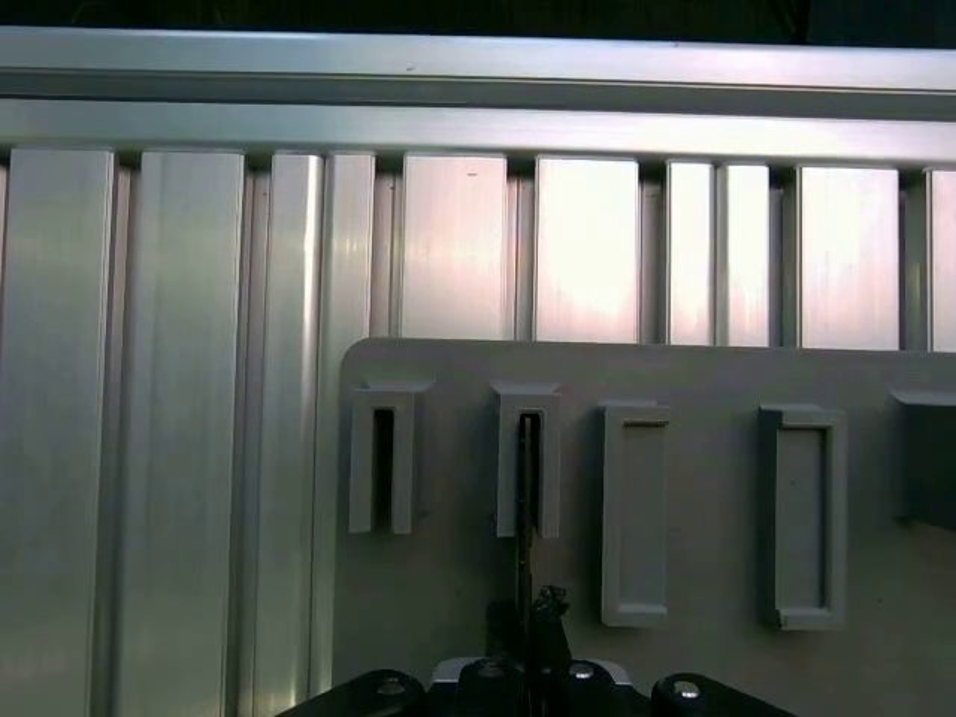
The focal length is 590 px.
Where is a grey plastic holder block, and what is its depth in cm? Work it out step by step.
Location: (635, 451)
Edges: (634, 626), (636, 402)
Apparent size = √((636 - 634)² + (626 - 402)²) = 224 px
Real size ≈ 5.9 cm
Distance = focal length × real size / apparent size = 590 × 5.9 / 224 = 15.5 cm
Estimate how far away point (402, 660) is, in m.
0.166
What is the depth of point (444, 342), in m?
0.168
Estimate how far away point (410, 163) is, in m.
0.177
